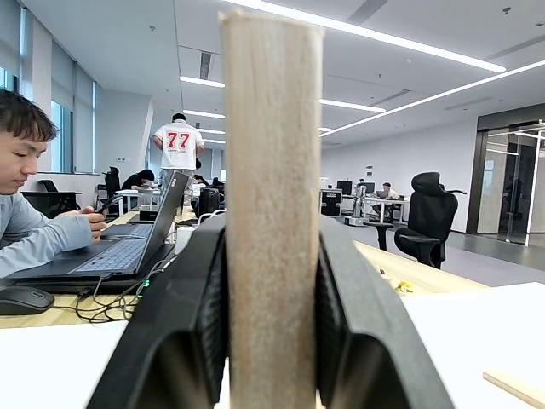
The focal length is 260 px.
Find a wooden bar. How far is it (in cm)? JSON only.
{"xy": [273, 55], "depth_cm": 5.7}
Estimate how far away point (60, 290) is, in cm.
49.7
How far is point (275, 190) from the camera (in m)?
0.061
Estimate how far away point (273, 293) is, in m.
0.063
